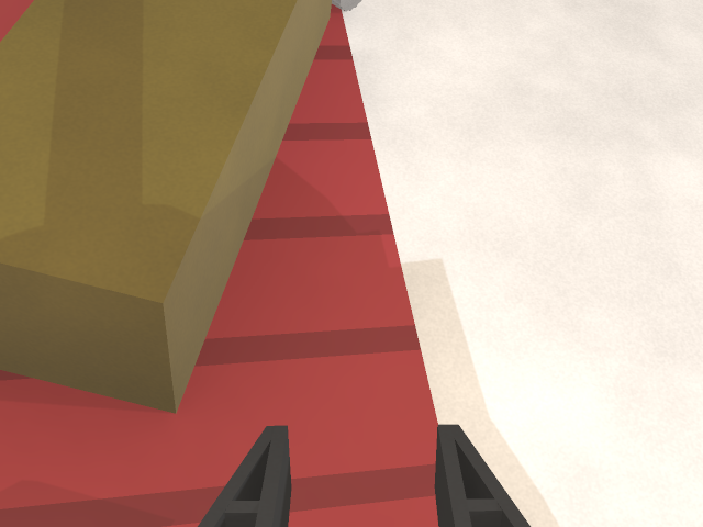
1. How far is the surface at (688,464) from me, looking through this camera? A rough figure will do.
16 centimeters
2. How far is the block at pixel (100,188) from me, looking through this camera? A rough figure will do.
13 centimeters
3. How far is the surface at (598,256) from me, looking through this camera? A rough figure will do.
19 centimeters
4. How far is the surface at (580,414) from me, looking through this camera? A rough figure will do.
16 centimeters
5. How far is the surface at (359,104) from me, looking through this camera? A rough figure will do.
21 centimeters
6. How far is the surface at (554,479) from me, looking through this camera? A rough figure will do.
16 centimeters
